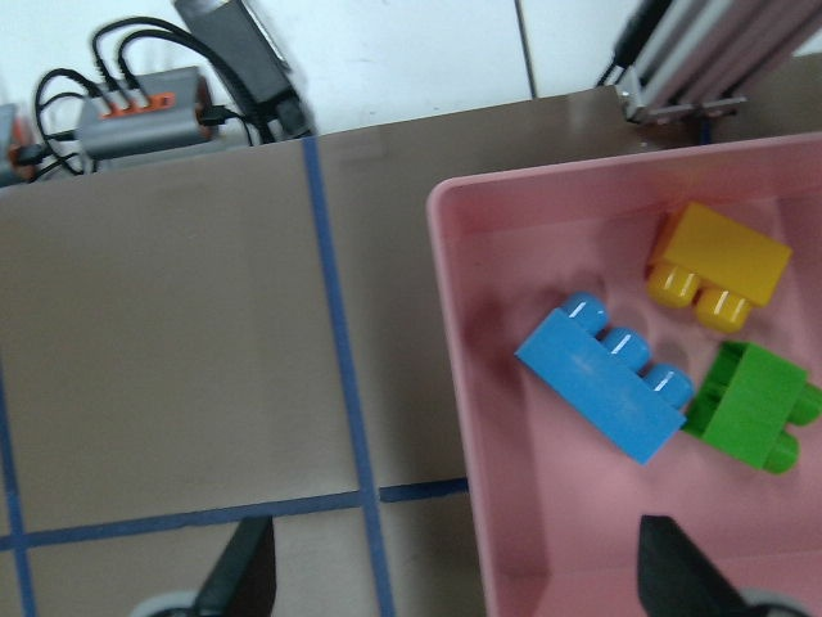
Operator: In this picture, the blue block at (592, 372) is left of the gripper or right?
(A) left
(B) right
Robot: B
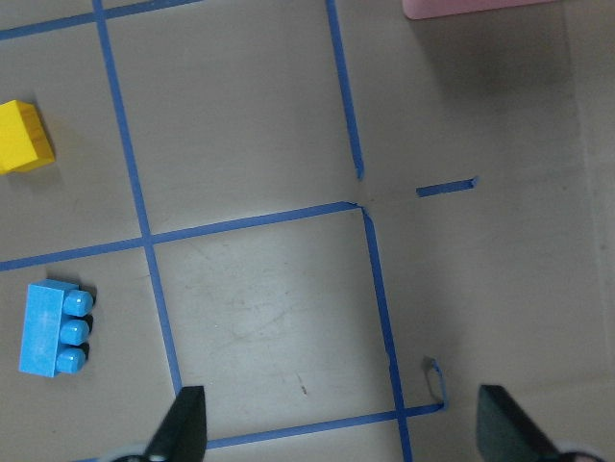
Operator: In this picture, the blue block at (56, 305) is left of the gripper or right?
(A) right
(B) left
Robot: B
